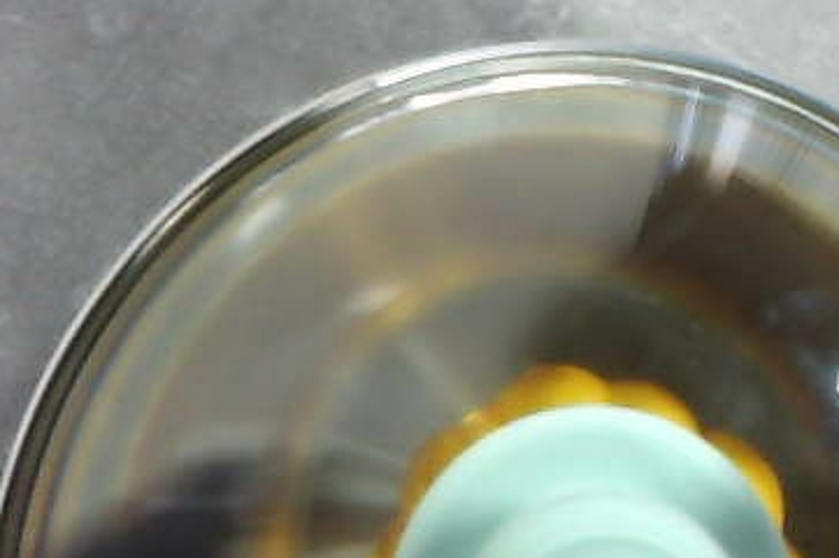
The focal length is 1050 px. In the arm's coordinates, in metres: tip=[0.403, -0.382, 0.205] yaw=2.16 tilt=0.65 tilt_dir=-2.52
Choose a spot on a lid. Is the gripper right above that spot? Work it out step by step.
Lid: at (468, 222)
Going straight down, the gripper lands at: (563, 473)
Gap right in the picture ≈ -0.015 m
Gap up in the picture ≈ 0.040 m
Picture right, in the arm's axes = (cos(yaw), sin(yaw)) = (cos(2.16), sin(2.16)) = (-0.556, 0.831)
Picture up, in the arm's axes = (-sin(yaw), cos(yaw)) = (-0.831, -0.556)
Move = gap right × picture right + gap up × picture up = -0.015 × (-0.556, 0.831) + 0.040 × (-0.831, -0.556) = (-0.025, -0.035) m
New position = tip + move = (0.403, -0.382) + (-0.025, -0.035) = (0.378, -0.417) m
Distance to move = √((-0.025)² + (-0.035)²) = 0.043 m
Lined up (within 0.02 m)? 0.043 ≥ 0.02, so no
